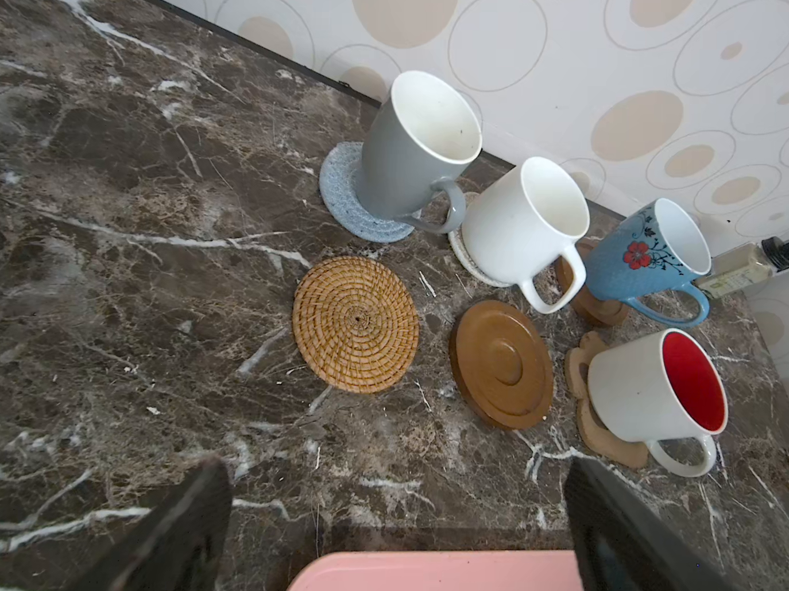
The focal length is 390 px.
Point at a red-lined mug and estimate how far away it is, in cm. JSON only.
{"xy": [654, 383], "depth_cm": 32.7}
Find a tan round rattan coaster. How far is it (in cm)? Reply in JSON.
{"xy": [355, 318], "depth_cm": 30.7}
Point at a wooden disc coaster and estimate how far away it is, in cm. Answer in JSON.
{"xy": [631, 454], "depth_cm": 38.2}
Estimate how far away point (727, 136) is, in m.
0.504
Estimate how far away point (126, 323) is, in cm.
24.0
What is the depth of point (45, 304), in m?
0.226
